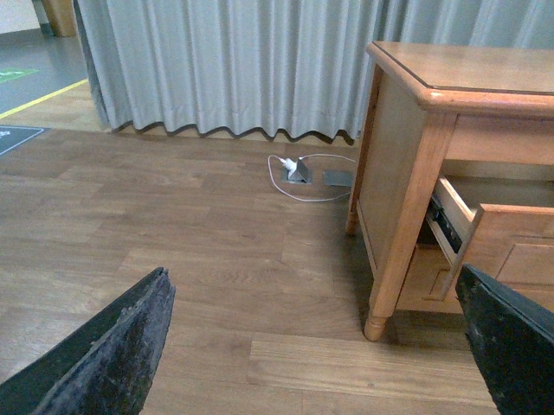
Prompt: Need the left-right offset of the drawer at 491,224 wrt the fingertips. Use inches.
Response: right: 8.7 in

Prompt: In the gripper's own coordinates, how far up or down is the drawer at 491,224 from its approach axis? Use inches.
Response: down: 5.0 in

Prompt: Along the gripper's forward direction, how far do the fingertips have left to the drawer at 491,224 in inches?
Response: 9.1 in

